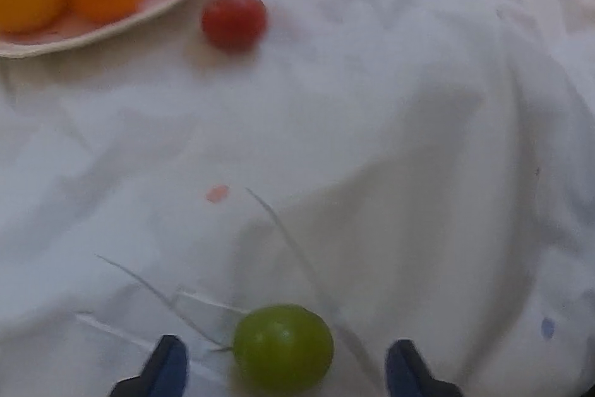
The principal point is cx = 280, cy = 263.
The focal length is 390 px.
Give the green grape's coordinates in the camera frame, in cm, with axes x right, y down, z forward.
Answer: 0.0, 3.1, 11.4
